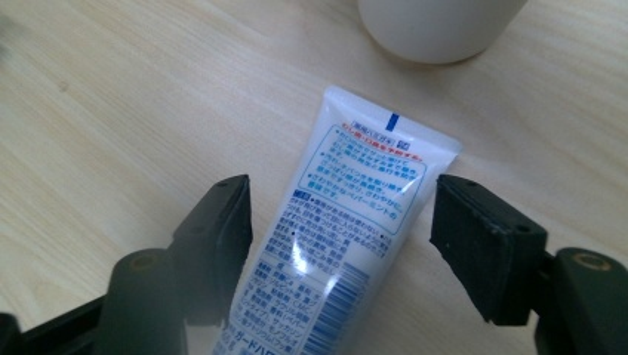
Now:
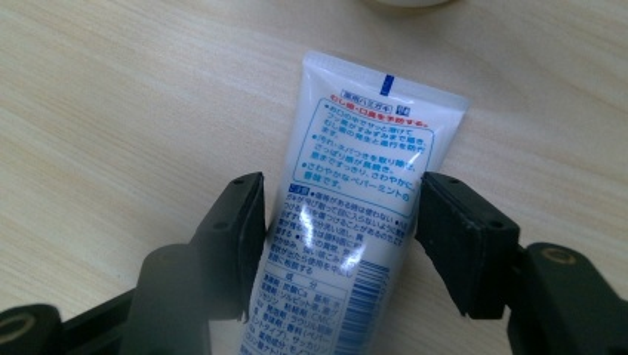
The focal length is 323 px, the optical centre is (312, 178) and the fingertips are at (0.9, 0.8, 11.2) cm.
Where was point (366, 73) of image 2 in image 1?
[376, 110]
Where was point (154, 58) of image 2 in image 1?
[202, 74]
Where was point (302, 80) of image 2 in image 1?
[321, 108]
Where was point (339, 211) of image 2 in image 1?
[333, 218]
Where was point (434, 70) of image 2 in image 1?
[436, 116]
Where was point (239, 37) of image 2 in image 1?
[274, 67]
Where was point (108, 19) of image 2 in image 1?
[171, 39]
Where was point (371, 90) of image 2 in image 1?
[378, 125]
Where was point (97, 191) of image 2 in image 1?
[129, 175]
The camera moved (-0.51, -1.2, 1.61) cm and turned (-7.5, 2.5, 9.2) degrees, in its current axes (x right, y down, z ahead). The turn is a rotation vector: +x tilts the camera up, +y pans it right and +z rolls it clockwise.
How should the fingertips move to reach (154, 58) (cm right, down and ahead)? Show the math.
Same point in image 1: (202, 74)
Lens distortion: small
With the camera's turn undone = (202, 74) rotated by (7.5, -2.5, -9.2) degrees = (160, 45)
Disparity in y = 45 - 58 = -13 px
Pixels from centre = 45 - 178 = -133 px
Depth = (focal length * move down - pixels from centre * move ahead) / disparity = (323 * (-1.2) - (-133) * 1.61) / (-13) = (-387.6 - (-214.13)) / (-13) = -173.47 / (-13) = 13.3 cm
Right of the camera = (x - centre x) * depth / focal length = (154 - 312) * 13.3 / 323 = -6.5 cm
Down from the camera = (y - centre y) * depth / focal length = (58 - 178) * 13.3 / 323 = -4.9 cm
From the fingertips = (right, down, depth) - fingertips = (-6.5, -4.9, 13.3) - (0.9, 0.8, 11.2) = (-7.4, -5.7, 2.1) cm
Between the fingers? no
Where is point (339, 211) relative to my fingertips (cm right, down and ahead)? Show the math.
Same point in image 1: (333, 218)
Lens distortion: small
With the camera's turn undone = (333, 218) rotated by (7.5, -2.5, -9.2) degrees = (322, 173)
Disparity in y = 173 - 211 = -38 px
Pixels from centre = 173 - 178 = -5 px
Depth = (focal length * move down - pixels from centre * move ahead) / disparity = (323 * (-1.2) - (-5) * 1.61) / (-38) = (-387.6 - (-8.05)) / (-38) = -379.55 / (-38) = 10.0 cm
Right of the camera = (x - centre x) * depth / focal length = (339 - 312) * 10.0 / 323 = 0.8 cm
Down from the camera = (y - centre y) * depth / focal length = (211 - 178) * 10.0 / 323 = 1.0 cm
From the fingertips = (right, down, depth) - fingertips = (0.8, 1.0, 10.0) - (0.9, 0.8, 11.2) = (-0.1, 0.2, -1.2) cm
Between the fingers? yes
